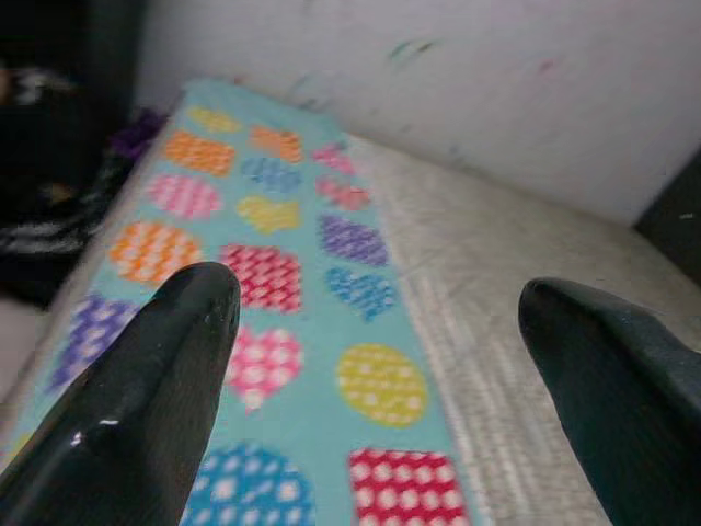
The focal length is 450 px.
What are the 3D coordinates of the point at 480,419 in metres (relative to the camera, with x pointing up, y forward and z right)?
(-0.218, 0.621, 0.169)

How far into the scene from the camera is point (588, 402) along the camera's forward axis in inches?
3.01

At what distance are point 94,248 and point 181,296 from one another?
61.7 cm

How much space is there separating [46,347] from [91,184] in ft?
1.92

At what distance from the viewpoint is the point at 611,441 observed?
0.233ft

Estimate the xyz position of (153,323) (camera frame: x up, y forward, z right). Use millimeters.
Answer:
(-10, 70, -33)

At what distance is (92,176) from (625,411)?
1104 millimetres

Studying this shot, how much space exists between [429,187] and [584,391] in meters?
1.21

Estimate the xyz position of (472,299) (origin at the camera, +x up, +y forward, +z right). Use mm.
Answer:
(-71, 863, 220)

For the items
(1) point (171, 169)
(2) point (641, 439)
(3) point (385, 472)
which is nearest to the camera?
(2) point (641, 439)

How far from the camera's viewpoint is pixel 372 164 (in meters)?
1.22

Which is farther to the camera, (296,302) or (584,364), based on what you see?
(296,302)

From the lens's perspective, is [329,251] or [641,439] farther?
[329,251]

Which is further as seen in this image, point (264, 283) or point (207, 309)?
point (264, 283)

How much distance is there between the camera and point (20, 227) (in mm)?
922

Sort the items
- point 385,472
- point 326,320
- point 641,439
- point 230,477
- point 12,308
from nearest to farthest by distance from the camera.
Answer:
point 641,439 < point 230,477 < point 385,472 < point 326,320 < point 12,308

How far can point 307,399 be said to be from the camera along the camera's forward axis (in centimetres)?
53.4

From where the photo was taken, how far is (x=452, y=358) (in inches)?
27.57

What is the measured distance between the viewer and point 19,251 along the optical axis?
2.913 ft

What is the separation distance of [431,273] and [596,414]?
812 millimetres

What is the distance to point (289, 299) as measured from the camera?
0.66 metres

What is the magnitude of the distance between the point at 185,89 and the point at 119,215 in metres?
0.55

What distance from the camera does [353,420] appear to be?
0.54 metres
